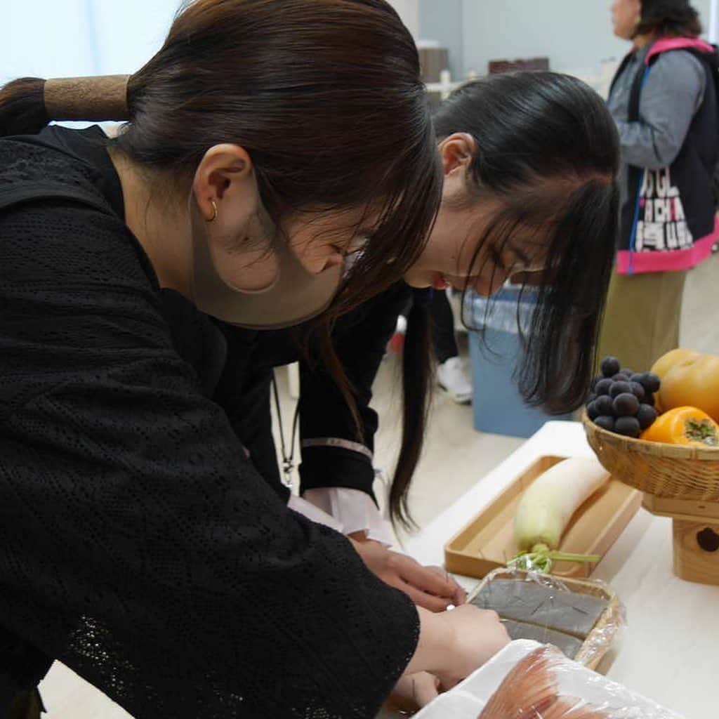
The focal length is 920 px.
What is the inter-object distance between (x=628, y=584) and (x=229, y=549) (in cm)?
68

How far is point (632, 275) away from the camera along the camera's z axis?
280 centimetres

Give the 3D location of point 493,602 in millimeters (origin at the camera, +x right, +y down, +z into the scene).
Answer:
(147, 266, 1005)

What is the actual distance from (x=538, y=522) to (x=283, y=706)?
1.93ft

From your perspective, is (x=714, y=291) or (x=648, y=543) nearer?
(x=648, y=543)

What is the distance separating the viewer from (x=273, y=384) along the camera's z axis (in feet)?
4.37

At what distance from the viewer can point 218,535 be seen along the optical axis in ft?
1.98

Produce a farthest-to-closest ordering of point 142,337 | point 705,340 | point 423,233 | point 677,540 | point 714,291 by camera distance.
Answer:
point 714,291 > point 705,340 > point 677,540 > point 423,233 > point 142,337

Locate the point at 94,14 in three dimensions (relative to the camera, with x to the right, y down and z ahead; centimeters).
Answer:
(-76, -99, 263)

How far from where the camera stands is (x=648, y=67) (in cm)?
263

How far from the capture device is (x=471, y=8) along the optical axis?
17.0 ft

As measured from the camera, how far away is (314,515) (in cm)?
119

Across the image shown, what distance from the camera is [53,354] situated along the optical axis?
1.93ft

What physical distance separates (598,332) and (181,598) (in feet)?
2.36

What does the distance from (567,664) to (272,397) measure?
2.83 feet

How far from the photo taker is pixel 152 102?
27.2 inches

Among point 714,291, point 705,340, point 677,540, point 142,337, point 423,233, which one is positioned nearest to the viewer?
point 142,337

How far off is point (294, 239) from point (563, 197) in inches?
18.0

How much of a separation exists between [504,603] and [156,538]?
52 cm

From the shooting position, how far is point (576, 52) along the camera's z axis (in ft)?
16.3

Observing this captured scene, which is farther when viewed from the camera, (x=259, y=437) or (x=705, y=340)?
(x=705, y=340)

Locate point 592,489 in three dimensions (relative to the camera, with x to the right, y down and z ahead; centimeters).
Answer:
(33, 18, 131)

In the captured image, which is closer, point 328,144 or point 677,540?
point 328,144
